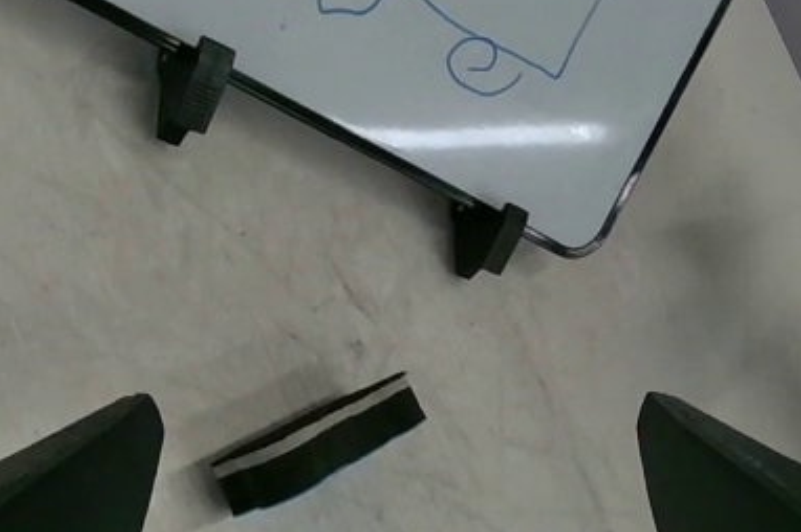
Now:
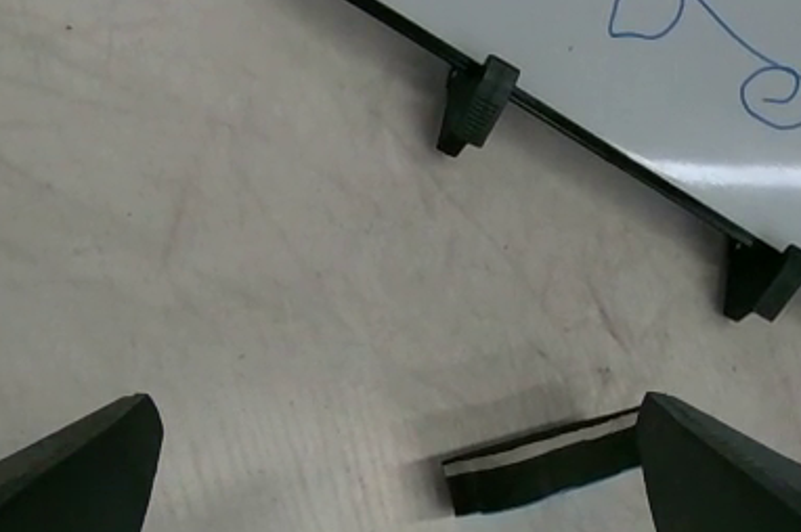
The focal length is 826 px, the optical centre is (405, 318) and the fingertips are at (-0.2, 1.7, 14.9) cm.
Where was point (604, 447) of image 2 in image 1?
[370, 420]
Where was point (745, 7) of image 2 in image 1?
out of view
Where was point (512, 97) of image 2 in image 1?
[230, 79]
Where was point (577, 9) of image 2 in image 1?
out of view
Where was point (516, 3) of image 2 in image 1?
out of view
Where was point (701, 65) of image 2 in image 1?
[408, 39]
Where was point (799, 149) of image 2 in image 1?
[503, 113]
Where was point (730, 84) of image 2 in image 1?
[437, 56]
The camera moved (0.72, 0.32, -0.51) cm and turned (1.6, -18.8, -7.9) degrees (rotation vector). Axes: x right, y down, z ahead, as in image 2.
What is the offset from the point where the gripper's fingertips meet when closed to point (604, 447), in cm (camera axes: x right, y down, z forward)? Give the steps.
Match in image 1: (370, 420)
Lens distortion: small
Without the rotation = (370, 420) rotated by (-1.6, 18.8, 7.9) degrees = (631, 461)
Shift in x = 631 - 604 = 27 px
Pixels from centre = 631 - 405 = 226 px
Depth = (focal length · move right - pixels from centre · move ahead) / shift = (826 · 0.72 - 226 · (-0.51)) / 27 = (594.72 - (-115.26)) / 27 = 709.98 / 27 = 26.3 cm
Right of the camera = (x - centre x) · depth / focal length = (604 - 405) · 26.3 / 826 = 6.3 cm
Down from the camera = (y - centre y) · depth / focal length = (447 - 318) · 26.3 / 826 = 4.1 cm
Offset = (right, down, depth) - fingertips = (6.3, 4.1, 26.3) - (-0.2, 1.7, 14.9) = (6.5, 2.4, 11.4) cm
Between the fingers? no
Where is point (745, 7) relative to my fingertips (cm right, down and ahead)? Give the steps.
Match in image 1: out of view, so can't triangulate
Estimated depth ≈ 29.8 cm
Right of the camera ≈ 12.4 cm
Down from the camera ≈ -11.4 cm
Offset = (right, down, depth) - fingertips = (12.4, -11.4, 29.8) - (-0.2, 1.7, 14.9) = (12.6, -13.1, 14.9) cm
Between the fingers? no
